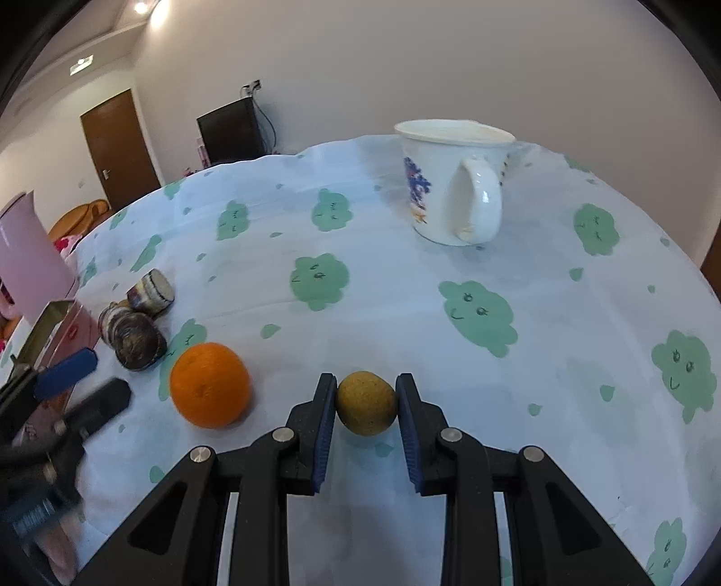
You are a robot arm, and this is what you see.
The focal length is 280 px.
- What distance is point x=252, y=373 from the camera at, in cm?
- Roughly 15.2 cm
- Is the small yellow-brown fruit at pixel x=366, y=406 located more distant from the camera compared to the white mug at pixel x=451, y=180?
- No
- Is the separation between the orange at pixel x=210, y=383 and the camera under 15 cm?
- Yes
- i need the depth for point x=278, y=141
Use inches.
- Roughly 57.2 in
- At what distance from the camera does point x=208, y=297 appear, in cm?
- Roughly 20.8 cm
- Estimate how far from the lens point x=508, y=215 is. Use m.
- Roughly 0.235 m
